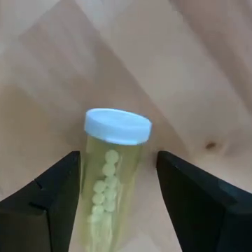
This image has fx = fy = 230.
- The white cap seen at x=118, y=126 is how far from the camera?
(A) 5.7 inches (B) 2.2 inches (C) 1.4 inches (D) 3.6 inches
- (D)
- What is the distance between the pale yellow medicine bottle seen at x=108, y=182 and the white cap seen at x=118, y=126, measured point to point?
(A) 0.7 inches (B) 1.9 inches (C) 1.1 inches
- (C)
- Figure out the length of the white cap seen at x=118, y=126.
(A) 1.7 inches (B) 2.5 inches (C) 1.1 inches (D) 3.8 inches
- (C)
